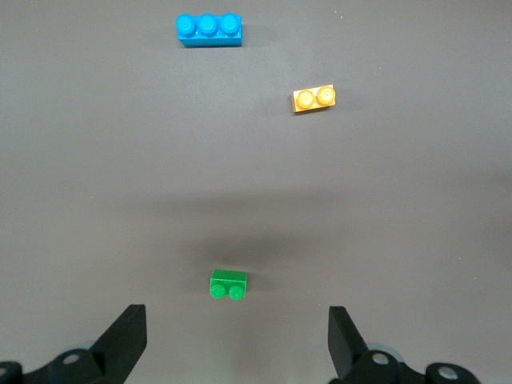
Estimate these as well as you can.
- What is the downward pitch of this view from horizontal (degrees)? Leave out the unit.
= 78
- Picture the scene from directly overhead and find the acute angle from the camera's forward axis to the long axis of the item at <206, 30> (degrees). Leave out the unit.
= 87
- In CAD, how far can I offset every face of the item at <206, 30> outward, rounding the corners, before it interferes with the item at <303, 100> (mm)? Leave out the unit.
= 107
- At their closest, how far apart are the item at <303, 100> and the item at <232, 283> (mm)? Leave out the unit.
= 295
